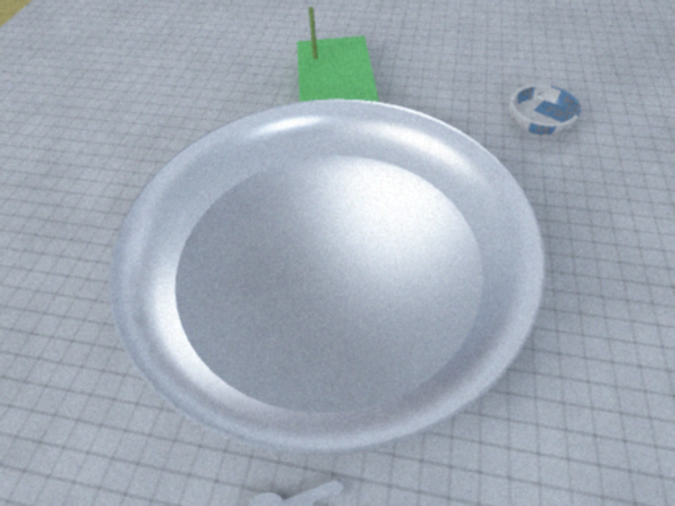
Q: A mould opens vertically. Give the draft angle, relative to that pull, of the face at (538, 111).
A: 90°
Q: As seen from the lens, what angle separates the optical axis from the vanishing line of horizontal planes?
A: 54°
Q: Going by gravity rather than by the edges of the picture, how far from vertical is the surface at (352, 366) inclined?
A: 90°
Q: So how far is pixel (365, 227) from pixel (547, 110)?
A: 7.5 inches
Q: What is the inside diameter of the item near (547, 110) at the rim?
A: 1.9 inches
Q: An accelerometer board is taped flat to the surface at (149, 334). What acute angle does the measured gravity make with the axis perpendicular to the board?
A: 41°
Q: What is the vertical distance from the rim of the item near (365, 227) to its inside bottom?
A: 1.2 inches
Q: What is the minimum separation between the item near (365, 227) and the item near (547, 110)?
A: 2.7 inches
